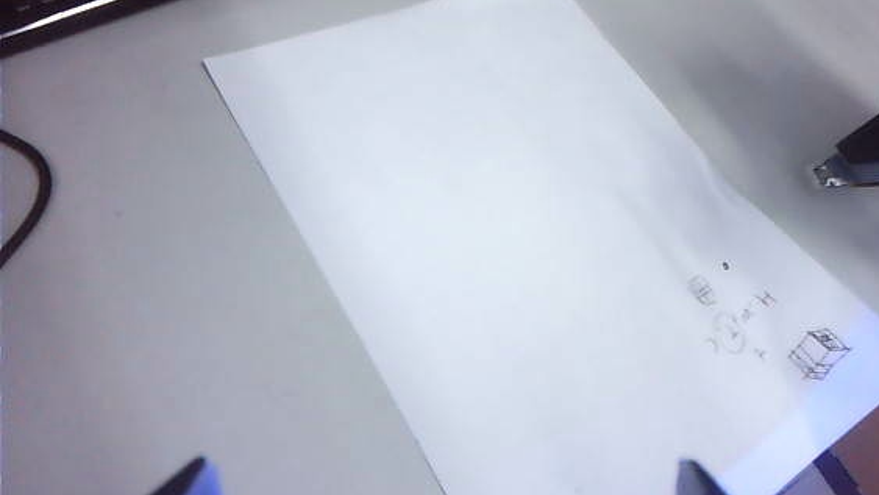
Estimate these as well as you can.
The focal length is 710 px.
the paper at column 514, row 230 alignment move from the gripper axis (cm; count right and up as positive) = 0.8, -9.9
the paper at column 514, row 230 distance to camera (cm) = 33.1
